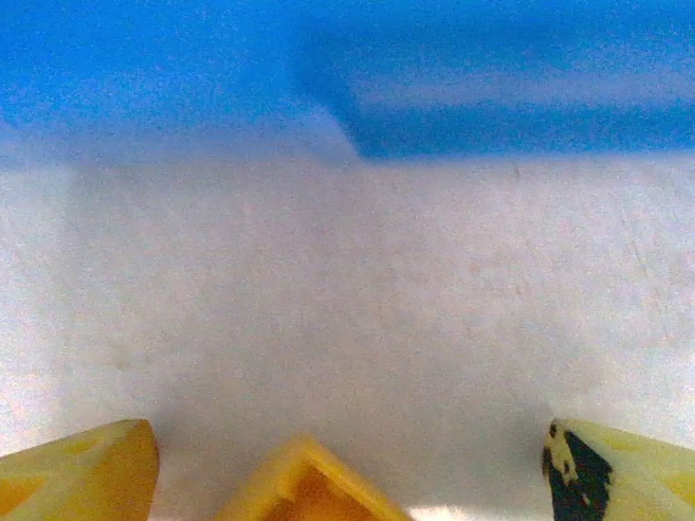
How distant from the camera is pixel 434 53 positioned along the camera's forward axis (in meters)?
0.083

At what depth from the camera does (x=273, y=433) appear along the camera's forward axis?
9.2 centimetres

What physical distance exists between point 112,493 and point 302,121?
7.0 centimetres

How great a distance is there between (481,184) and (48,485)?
0.083 metres

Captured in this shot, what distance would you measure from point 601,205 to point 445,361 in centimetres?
4.0

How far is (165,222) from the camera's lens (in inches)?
3.44

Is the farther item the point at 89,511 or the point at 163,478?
the point at 163,478

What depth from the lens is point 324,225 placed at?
0.087 m

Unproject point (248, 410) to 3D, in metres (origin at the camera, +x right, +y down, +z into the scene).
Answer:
(-0.019, 0.029, 0.092)

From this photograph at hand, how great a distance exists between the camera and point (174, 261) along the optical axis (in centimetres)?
8.8

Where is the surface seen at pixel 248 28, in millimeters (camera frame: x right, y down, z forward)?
(-17, -40, 83)

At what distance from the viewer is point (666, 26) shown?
8.3 cm

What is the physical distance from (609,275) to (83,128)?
9.9 cm

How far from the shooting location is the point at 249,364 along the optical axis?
3.56 inches

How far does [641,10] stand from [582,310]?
0.175 feet

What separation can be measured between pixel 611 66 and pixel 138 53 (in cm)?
8.3

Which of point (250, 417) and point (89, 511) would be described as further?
point (250, 417)

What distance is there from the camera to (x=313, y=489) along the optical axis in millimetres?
89

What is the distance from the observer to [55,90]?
0.084 meters

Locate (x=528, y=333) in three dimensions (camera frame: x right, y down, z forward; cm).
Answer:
(3.4, 1.4, 9.0)
